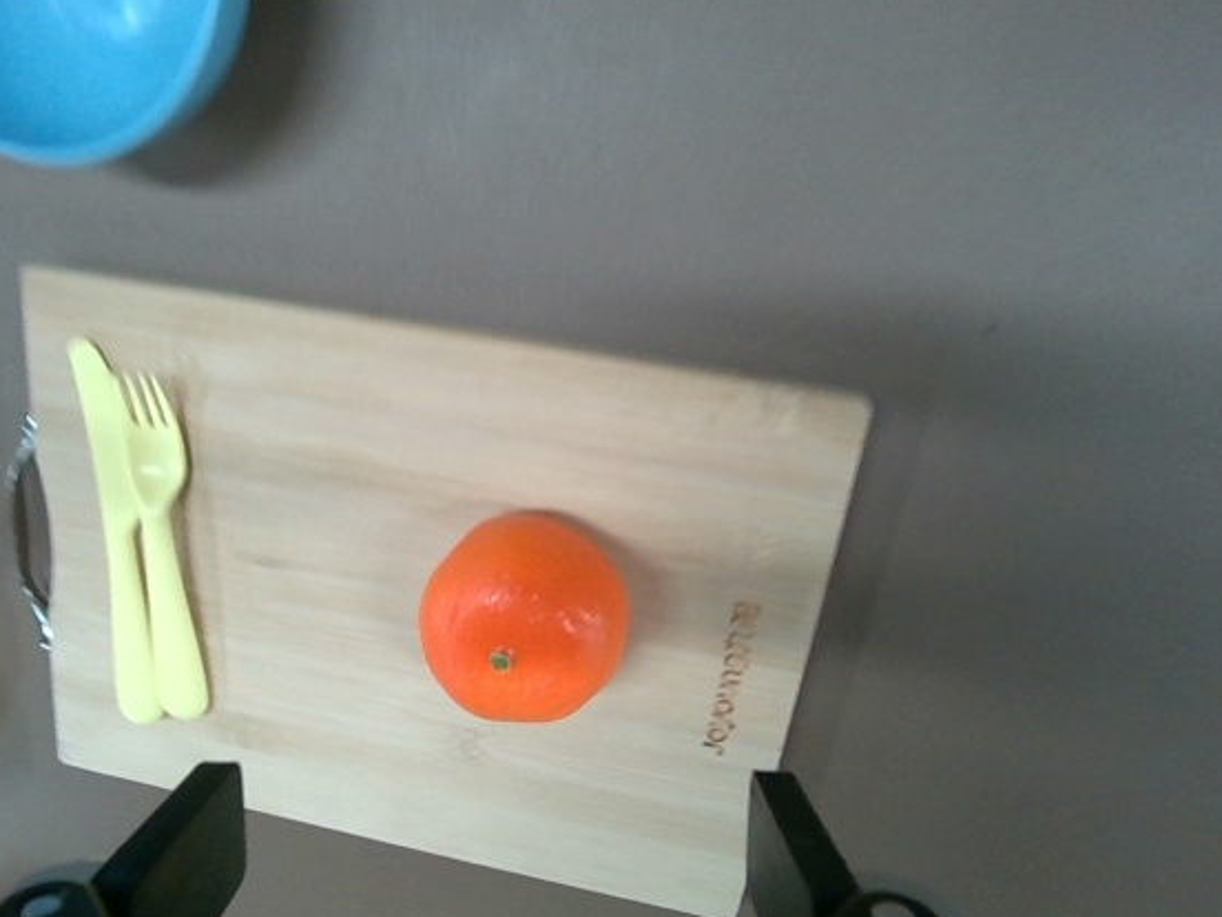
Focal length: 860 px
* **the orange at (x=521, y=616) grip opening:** 7 cm
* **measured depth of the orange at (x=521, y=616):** 29 cm
